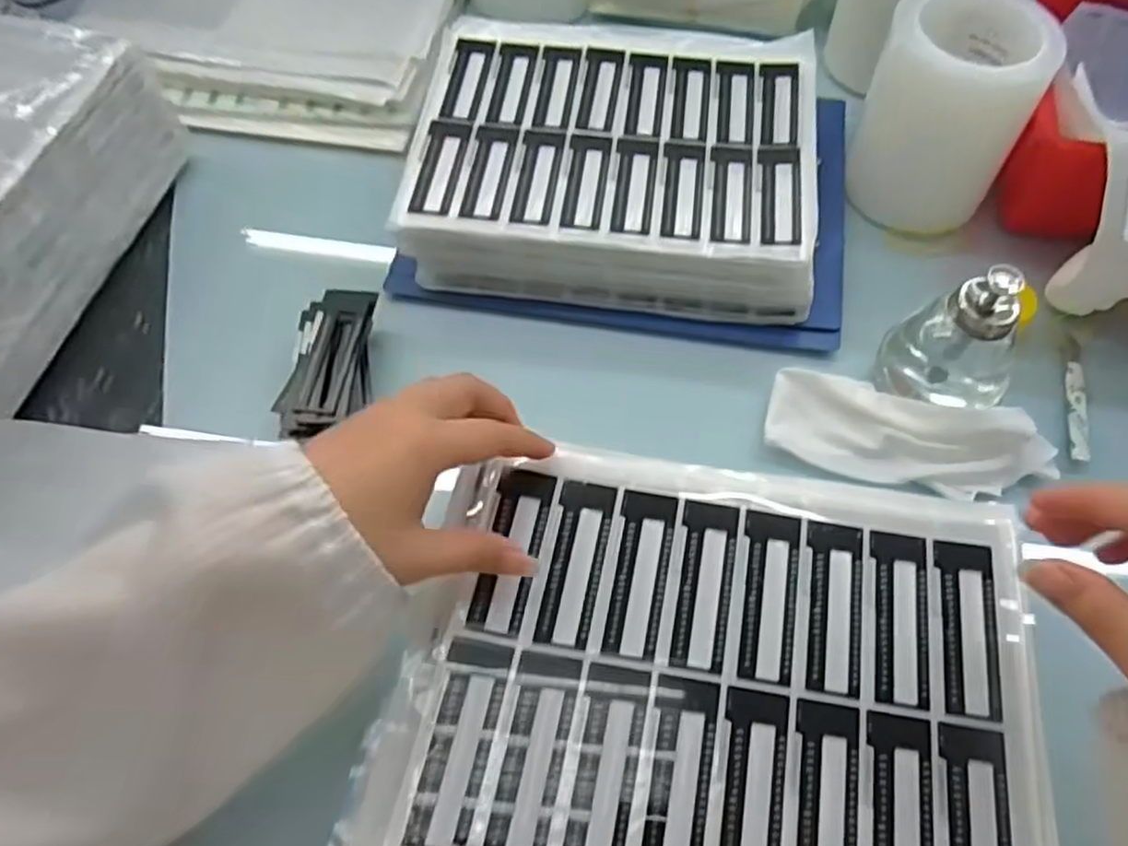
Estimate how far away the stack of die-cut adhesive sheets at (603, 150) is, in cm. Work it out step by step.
Endpoints: (403, 169), (818, 169)
Physical span ≈ 29.9 cm
Span in the image = 818 - 403 = 415 px
Focal length ≈ 720 px
Distance from the camera = focal length · physical span / span in the image = 720 · 29.9 / 415 = 51.9 cm
